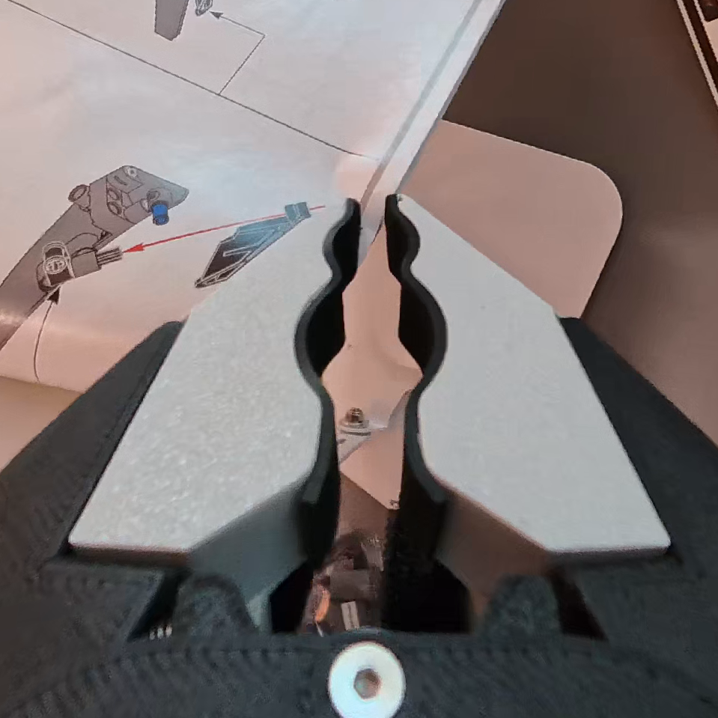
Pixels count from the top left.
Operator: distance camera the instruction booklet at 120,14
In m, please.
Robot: Close to 0.163 meters.
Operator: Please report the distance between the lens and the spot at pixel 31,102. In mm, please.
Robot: Around 155 millimeters.
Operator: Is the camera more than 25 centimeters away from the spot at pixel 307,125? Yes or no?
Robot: no
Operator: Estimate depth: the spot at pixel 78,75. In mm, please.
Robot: 158 millimeters, roughly.
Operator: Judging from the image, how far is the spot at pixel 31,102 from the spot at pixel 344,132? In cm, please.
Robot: I'd say 8.5 centimeters.
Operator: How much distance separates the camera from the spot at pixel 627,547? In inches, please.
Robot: That's 2.6 inches.
